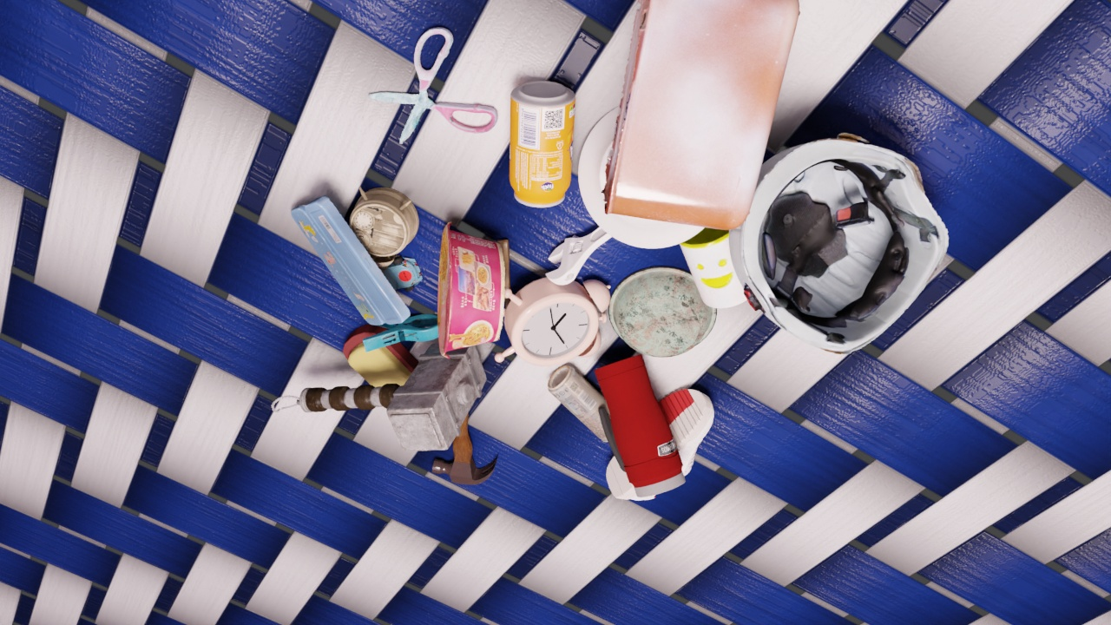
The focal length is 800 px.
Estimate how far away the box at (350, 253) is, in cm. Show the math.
Edges: (306, 204), (393, 324)
Real span across the view ≈ 21.1 cm
Apparent span = √((393 - 306)² + (324 - 204)²) = 148 px
Distance from the camera = focal length × real span / apparent span = 800 × 21.1 / 148 = 114.1 cm
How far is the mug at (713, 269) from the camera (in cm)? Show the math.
Edges: (704, 228), (726, 308)
Real span across the view ≈ 11.0 cm
Apparent span = √((726 - 704)² + (308 - 228)²) = 83 px
Distance from the camera = focal length × real span / apparent span = 800 × 11.0 / 83 = 106.0 cm
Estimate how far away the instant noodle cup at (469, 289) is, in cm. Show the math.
Edges: (449, 222), (446, 355)
Real span across the view ≈ 18.4 cm
Apparent span = √((449 - 446)² + (355 - 222)²) = 133 px
Distance from the camera = focal length × real span / apparent span = 800 × 18.4 / 133 = 110.7 cm
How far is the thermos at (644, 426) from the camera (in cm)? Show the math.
Edges: (615, 362), (660, 493)
Real span across the view ≈ 20.9 cm
Apparent span = √((660 - 615)² + (493 - 362)²) = 139 px
Distance from the camera = focal length × real span / apparent span = 800 × 20.9 / 139 = 120.3 cm
